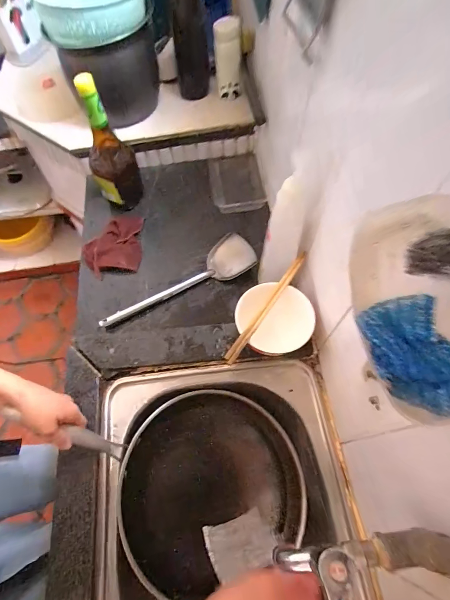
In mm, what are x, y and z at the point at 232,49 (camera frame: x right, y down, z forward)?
(7, -538, 744)

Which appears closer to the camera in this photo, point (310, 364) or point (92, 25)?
point (310, 364)

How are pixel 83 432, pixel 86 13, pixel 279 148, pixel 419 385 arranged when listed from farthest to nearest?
pixel 279 148
pixel 86 13
pixel 83 432
pixel 419 385

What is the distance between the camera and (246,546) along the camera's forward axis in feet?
1.626

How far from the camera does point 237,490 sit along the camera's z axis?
1.823 ft

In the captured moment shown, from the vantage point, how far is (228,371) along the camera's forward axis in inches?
21.80

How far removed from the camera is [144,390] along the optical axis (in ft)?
2.241

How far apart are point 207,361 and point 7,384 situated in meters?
0.311

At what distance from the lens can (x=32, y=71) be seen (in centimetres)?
88.9

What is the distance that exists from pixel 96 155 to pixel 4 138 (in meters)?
0.406

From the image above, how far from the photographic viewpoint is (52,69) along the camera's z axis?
2.668ft

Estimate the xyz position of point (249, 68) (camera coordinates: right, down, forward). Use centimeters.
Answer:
(4.7, -52.1, 77.9)

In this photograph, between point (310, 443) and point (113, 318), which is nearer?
point (310, 443)

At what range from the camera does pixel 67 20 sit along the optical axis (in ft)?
1.986

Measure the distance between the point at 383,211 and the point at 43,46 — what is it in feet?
3.445

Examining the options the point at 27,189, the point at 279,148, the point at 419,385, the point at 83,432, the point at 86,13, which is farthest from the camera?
the point at 27,189

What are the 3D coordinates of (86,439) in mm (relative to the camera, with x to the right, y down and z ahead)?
(-214, 216, 435)

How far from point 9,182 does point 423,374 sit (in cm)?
150.9

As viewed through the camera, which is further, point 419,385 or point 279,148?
point 279,148

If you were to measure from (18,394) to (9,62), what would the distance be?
110.5 cm

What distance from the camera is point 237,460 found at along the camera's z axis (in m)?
0.578

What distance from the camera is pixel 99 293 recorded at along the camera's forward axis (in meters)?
0.654

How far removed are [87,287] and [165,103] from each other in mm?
513
